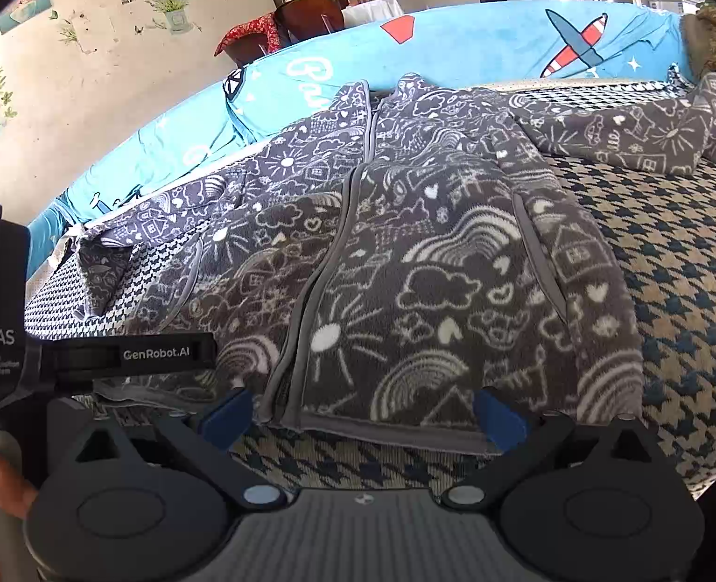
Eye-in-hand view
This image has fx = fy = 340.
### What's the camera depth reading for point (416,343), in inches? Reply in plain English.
It's roughly 6.4 inches from the lens.

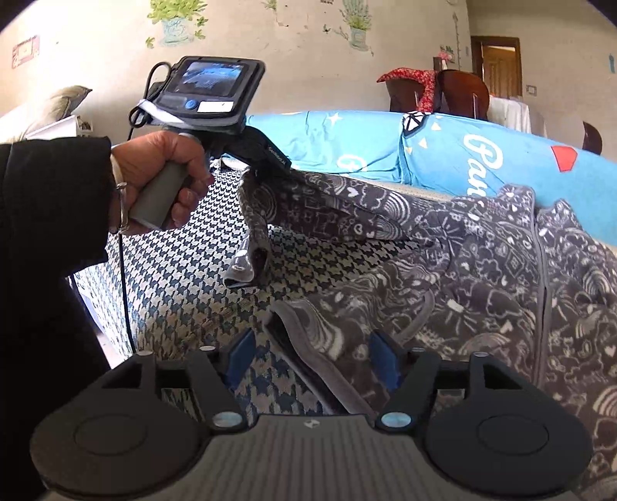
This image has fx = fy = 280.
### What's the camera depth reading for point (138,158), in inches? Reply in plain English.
It's roughly 7.1 inches from the lens.

